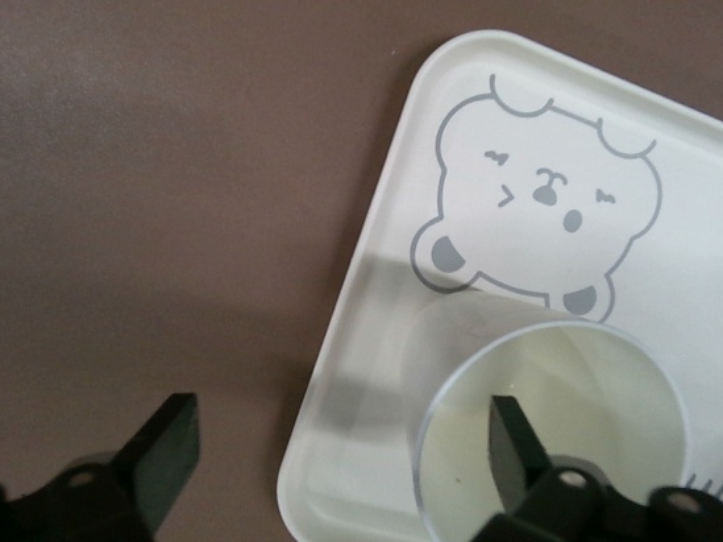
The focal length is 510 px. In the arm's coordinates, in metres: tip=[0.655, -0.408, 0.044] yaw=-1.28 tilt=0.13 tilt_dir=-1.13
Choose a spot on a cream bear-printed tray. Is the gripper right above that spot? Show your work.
Cream bear-printed tray: at (543, 180)
Spot straight below the gripper: (336, 379)
Error right in the image ≈ 0.086 m
Error up in the image ≈ 0.079 m
Image right, in the arm's axes = (cos(yaw), sin(yaw)) = (cos(-1.28), sin(-1.28)) = (0.287, -0.958)
Image up, in the arm's axes = (-sin(yaw), cos(yaw)) = (0.958, 0.287)
Move = error right × image right + error up × image up = 0.086 × (0.287, -0.958) + 0.079 × (0.958, 0.287) = (0.100, -0.060) m
Goal = tip + move = (0.655, -0.408) + (0.100, -0.060) = (0.755, -0.468) m
Length of the move = √(0.100² + (-0.060)²) = 0.117 m
Lined up (within 0.02 m)? 0.117 ≥ 0.02, so no
